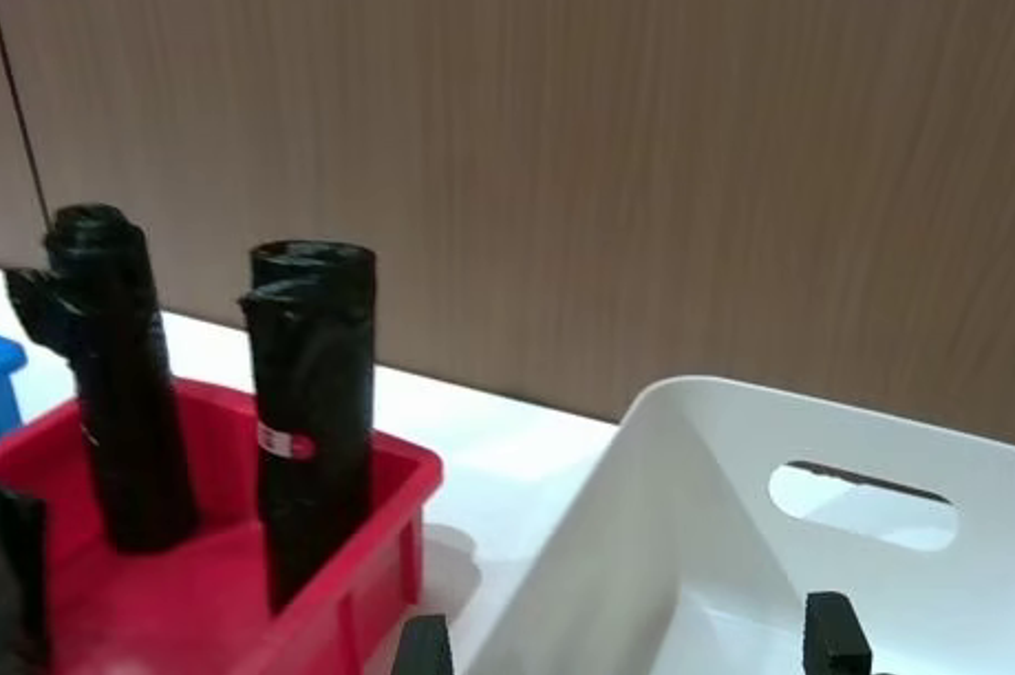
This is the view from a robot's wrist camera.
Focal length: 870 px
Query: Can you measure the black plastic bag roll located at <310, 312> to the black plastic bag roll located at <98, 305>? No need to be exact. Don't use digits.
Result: ten centimetres
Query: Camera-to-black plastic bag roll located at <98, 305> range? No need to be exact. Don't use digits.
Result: thirty-five centimetres
